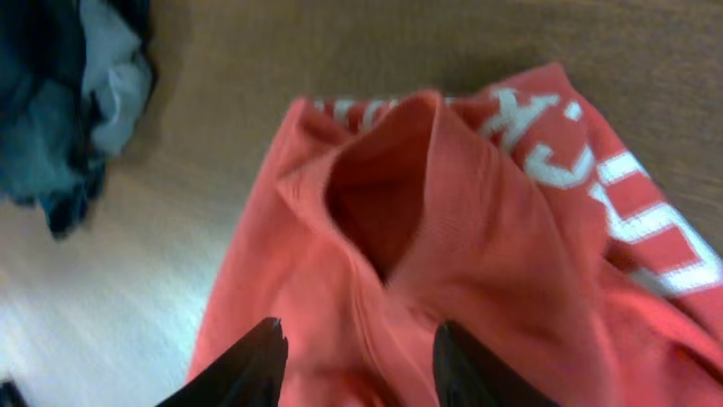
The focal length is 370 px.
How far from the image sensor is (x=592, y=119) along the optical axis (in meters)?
0.133

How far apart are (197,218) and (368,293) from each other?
0.184 meters

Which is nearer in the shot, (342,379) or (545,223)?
(545,223)

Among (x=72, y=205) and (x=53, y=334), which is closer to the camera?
(x=72, y=205)

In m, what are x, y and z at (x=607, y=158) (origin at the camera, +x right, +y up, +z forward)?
(0.090, 0.016, 0.132)

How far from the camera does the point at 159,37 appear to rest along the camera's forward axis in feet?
1.014

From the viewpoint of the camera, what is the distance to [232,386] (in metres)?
0.061

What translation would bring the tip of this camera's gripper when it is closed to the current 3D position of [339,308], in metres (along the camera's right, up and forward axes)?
(-0.008, -0.009, 0.057)

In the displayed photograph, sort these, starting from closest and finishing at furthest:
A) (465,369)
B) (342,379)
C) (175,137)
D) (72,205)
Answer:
(465,369) < (342,379) < (175,137) < (72,205)

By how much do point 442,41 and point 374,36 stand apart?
1.58 inches

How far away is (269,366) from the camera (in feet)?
0.271

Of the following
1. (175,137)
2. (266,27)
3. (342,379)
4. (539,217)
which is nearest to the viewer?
(539,217)

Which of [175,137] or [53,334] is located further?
[53,334]

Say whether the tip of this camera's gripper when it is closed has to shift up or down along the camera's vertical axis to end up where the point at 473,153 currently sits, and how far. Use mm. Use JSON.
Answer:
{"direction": "up", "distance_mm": 50}

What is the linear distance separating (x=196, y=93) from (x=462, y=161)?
9.51 inches

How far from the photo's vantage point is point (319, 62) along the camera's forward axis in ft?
0.723

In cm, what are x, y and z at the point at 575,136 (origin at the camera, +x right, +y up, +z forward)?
(6.7, 2.0, 11.2)

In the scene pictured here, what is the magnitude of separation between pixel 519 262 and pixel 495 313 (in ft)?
0.059

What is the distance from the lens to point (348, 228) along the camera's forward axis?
136mm

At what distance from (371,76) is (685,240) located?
15.4 cm

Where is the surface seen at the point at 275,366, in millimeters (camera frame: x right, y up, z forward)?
(-20, -40, 88)

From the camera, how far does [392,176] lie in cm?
14.0

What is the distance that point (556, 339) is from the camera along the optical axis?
11.3 centimetres

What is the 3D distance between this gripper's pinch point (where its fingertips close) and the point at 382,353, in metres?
0.051

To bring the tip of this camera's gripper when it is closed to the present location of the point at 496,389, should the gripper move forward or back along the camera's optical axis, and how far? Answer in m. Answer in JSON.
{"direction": "back", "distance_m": 0.036}

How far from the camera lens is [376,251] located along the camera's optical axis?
5.32 inches

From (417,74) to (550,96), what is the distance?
83mm
